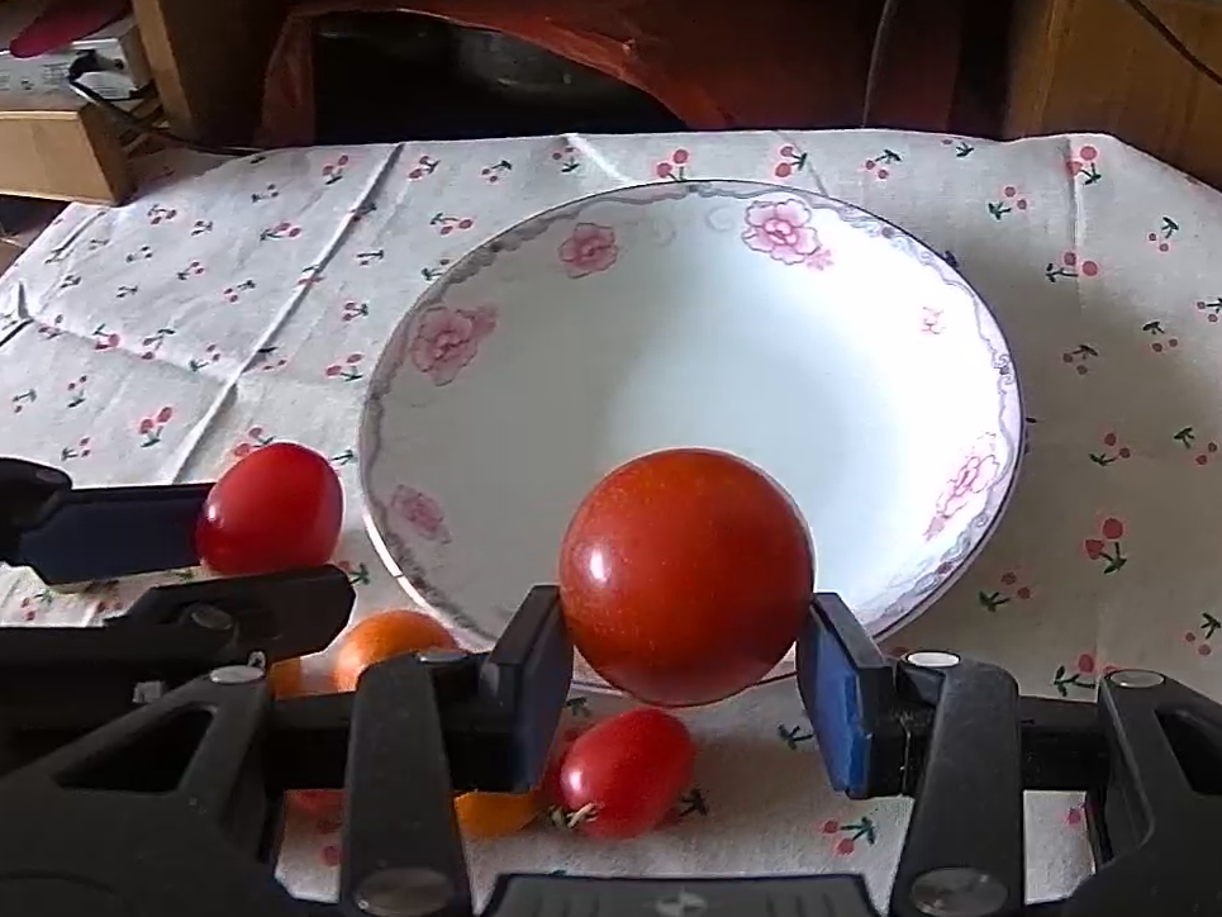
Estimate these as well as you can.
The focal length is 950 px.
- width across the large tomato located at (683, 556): 3.7 cm.
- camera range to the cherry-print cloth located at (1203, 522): 24.6 cm.
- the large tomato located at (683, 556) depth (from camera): 12.9 cm.
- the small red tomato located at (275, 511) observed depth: 17.8 cm.
